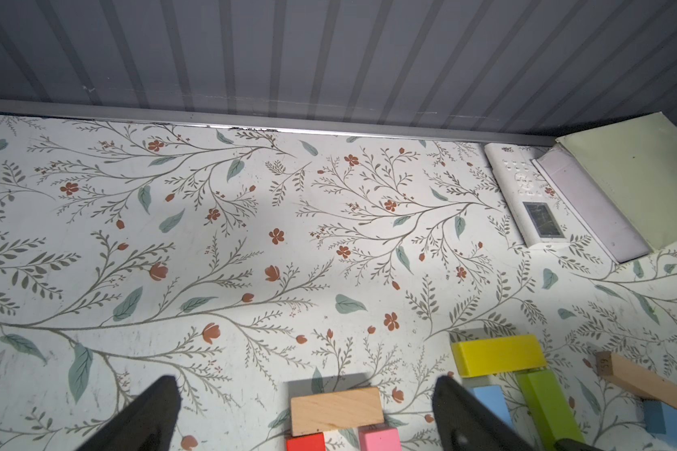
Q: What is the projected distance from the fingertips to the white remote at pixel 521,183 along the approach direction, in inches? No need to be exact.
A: 12 in
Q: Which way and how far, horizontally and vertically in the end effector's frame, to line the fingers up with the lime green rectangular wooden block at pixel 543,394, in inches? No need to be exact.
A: right by 9 in, then down by 6 in
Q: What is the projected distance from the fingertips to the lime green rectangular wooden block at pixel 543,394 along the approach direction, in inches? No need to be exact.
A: 4 in
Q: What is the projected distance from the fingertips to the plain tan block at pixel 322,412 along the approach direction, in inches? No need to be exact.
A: 3 in
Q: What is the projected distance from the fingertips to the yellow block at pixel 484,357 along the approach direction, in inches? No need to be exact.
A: 5 in
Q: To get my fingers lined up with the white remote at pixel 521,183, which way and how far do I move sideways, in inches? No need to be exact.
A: right by 12 in
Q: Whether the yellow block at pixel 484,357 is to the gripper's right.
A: yes
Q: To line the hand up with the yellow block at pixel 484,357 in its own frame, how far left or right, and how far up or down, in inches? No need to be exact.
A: right by 7 in, then down by 5 in
